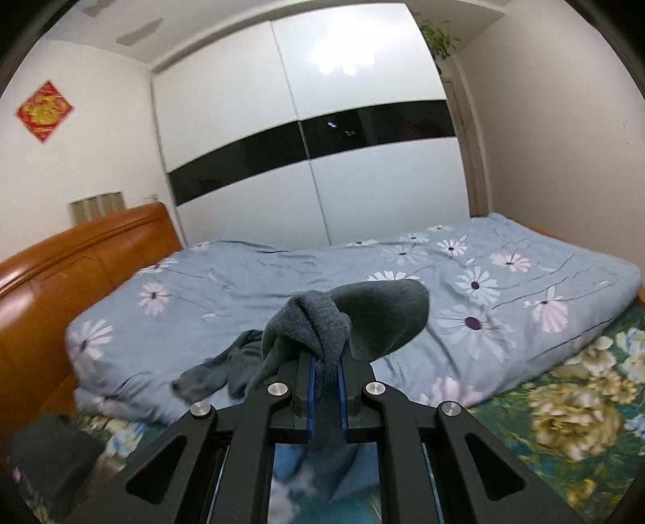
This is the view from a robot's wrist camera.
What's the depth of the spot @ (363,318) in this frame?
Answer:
0.13 m.
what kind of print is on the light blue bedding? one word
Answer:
Floral
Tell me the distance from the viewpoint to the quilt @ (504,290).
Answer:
0.51 m.
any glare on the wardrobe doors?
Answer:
Yes, there's a bright light reflection near the top of the glossy white right-hand door.
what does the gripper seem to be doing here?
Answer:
Picking up a dark grey garment
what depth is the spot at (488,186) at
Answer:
2.54 m.
